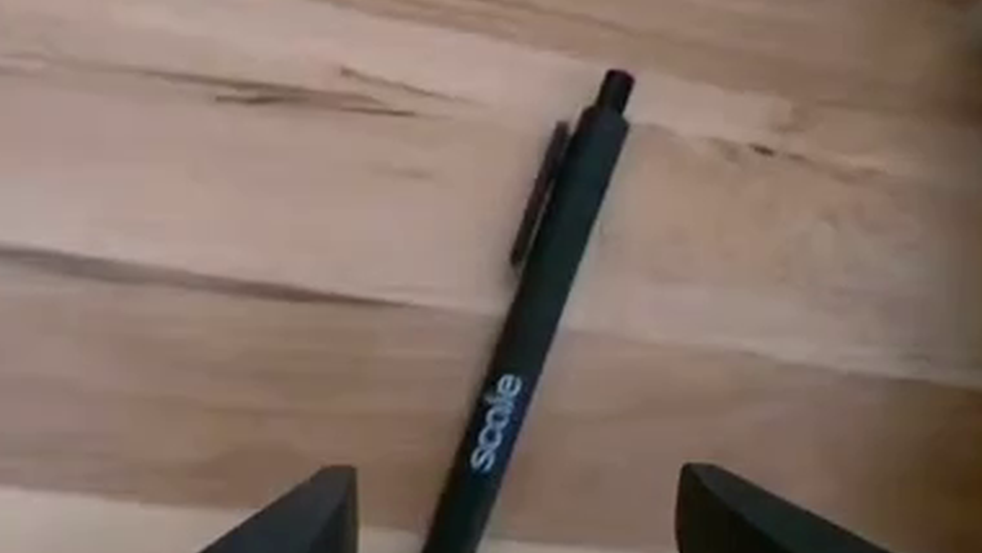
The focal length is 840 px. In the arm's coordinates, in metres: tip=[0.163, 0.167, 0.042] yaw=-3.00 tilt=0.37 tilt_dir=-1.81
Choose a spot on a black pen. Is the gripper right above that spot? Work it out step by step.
Black pen: at (497, 448)
Spot straight below the gripper: (465, 444)
Gap right in the image ≈ 0.006 m
Gap up in the image ≈ -0.001 m
Image right, in the arm's axes = (cos(yaw), sin(yaw)) = (cos(-3.00), sin(-3.00)) = (-0.990, -0.141)
Image up, in the arm's axes = (-sin(yaw), cos(yaw)) = (0.141, -0.990)
Move = gap right * image right + gap up * image up = 0.006 * (-0.990, -0.141) + (-0.001) * (0.141, -0.990) = (-0.006, 0.000) m
Goal = tip + move = (0.163, 0.167) + (-0.006, 0.000) = (0.157, 0.167) m
Distance to move = sqrt((-0.006)^2 + 0.000^2) = 0.006 m
Lined up (within 0.02 m)? 0.006 < 0.02, so yes
